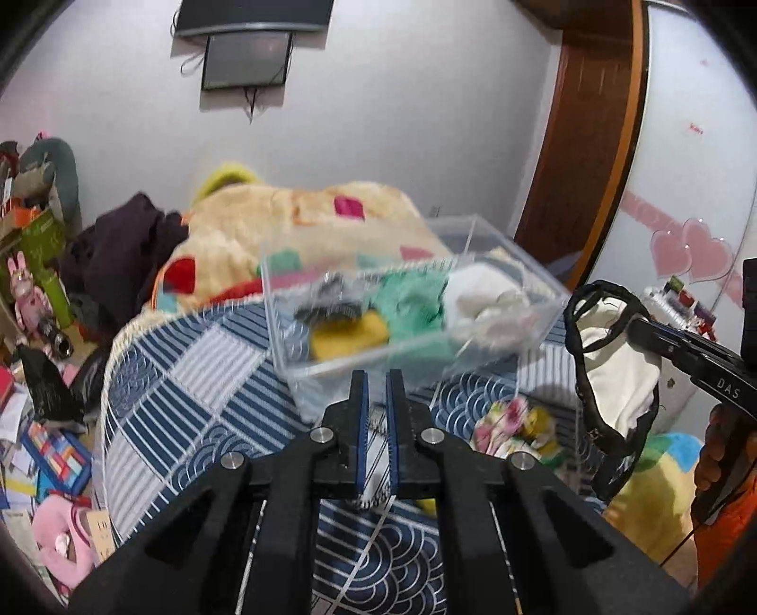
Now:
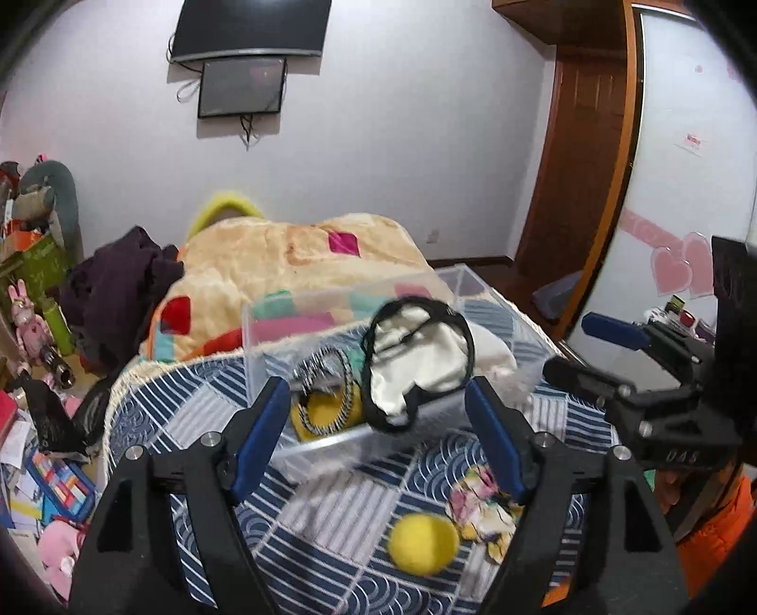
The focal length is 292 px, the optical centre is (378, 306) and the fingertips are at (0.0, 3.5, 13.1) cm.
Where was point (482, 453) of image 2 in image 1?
[503, 392]
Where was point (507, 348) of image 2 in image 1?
[521, 293]
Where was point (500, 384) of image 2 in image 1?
[517, 325]
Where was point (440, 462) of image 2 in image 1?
[460, 399]
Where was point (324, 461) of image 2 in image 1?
[338, 392]
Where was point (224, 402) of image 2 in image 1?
[233, 344]
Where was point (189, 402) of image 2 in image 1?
[196, 346]
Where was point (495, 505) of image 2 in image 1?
[521, 443]
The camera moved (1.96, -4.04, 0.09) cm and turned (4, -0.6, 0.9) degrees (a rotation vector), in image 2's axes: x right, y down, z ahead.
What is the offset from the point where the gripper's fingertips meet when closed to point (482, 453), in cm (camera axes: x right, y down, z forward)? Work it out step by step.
In image 1: (503, 392)
Lens distortion: too large to triangulate
Depth ≈ 22.6 cm
Right of the camera ≈ 9.3 cm
Down from the camera ≈ 13.3 cm
From the fingertips = (right, down, depth) - fingertips = (9.3, 13.3, 22.6) - (0.0, 3.5, 13.1) = (9.3, 9.8, 9.5) cm
Would closing now pinch that exact spot? no
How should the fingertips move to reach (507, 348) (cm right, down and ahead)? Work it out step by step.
In image 1: (521, 293)
Lens distortion: too large to triangulate
Depth ≈ 26.9 cm
Right of the camera ≈ 12.9 cm
Down from the camera ≈ 4.2 cm
From the fingertips = (right, down, depth) - fingertips = (12.9, 4.2, 26.9) - (0.0, 3.5, 13.1) = (12.9, 0.7, 13.8) cm
Would closing now pinch that exact spot? no
